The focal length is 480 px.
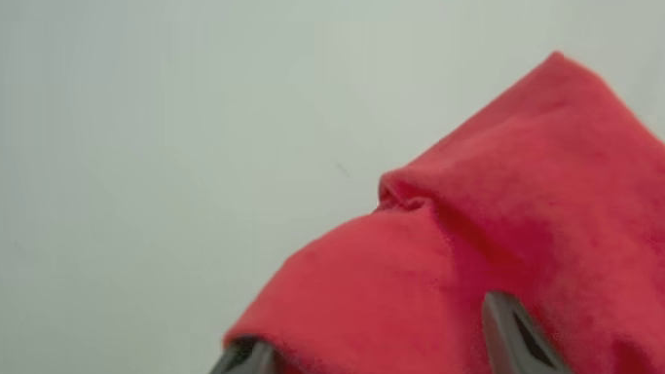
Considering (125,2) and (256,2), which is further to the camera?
(256,2)

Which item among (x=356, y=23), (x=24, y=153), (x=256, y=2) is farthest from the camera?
(x=356, y=23)

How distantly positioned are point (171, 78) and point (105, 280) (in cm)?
26.5

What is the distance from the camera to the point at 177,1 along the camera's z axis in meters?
0.590

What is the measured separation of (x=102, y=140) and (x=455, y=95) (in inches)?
22.53

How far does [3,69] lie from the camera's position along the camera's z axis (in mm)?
516

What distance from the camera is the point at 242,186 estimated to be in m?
0.696

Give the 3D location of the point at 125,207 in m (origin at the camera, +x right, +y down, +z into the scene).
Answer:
(-0.254, 0.028, 0.615)

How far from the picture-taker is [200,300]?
27.80 inches

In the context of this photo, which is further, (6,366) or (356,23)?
(356,23)

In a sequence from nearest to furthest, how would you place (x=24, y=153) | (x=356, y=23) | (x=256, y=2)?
(x=24, y=153)
(x=256, y=2)
(x=356, y=23)

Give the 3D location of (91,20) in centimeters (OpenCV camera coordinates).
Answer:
(-24.9, -17.0, 54.8)

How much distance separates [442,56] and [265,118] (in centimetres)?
33.3

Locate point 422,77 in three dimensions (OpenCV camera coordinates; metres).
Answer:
(0.150, -0.179, 0.817)

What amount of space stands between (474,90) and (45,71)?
2.172 feet

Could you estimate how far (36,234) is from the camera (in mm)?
567

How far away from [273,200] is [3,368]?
40.2cm

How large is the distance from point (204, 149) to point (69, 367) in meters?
0.339

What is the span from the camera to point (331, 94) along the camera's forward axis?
73.5 cm

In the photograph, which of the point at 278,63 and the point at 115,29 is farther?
the point at 278,63

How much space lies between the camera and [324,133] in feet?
2.445

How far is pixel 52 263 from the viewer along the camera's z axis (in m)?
0.583

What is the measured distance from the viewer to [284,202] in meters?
0.742
